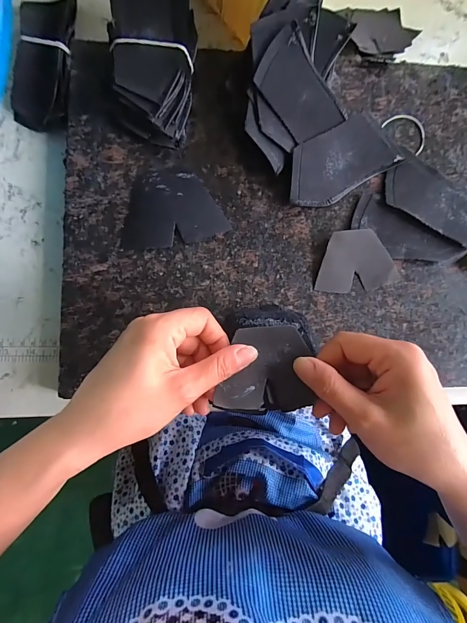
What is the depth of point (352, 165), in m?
0.323
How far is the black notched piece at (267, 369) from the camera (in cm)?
24.9
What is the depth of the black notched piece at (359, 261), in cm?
32.5
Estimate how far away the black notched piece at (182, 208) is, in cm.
31.3
